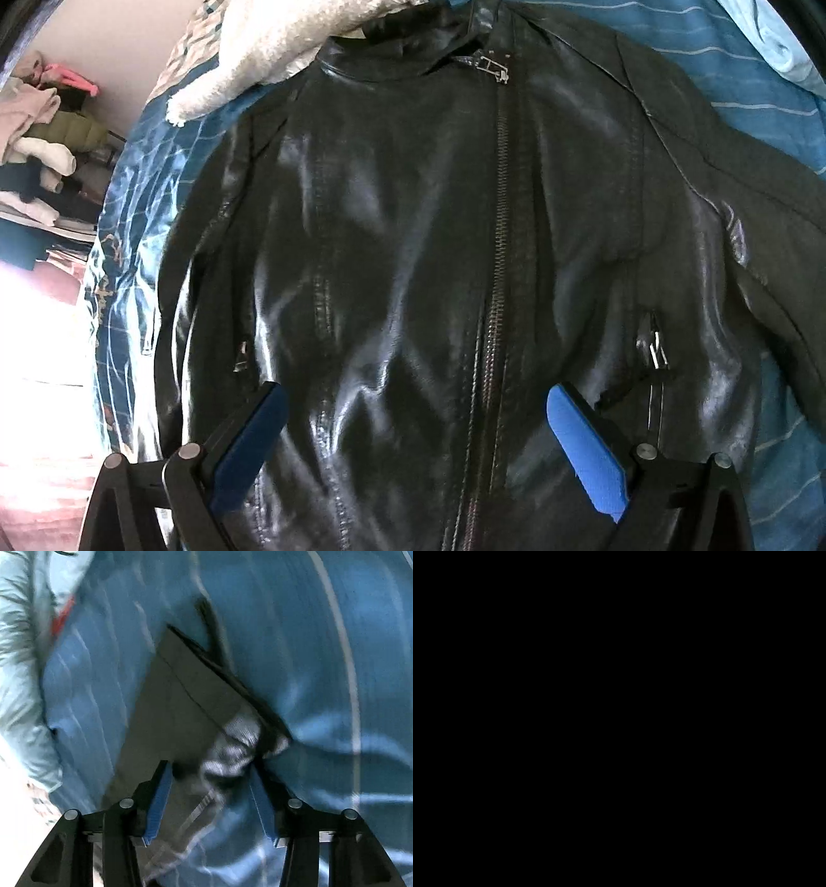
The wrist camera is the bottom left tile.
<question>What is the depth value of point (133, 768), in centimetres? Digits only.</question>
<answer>16</answer>
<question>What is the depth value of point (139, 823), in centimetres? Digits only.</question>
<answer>7</answer>
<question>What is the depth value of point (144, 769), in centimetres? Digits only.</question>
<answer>15</answer>
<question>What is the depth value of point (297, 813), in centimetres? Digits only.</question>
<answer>7</answer>
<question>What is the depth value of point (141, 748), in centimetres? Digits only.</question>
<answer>15</answer>
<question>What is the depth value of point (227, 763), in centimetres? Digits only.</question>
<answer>11</answer>
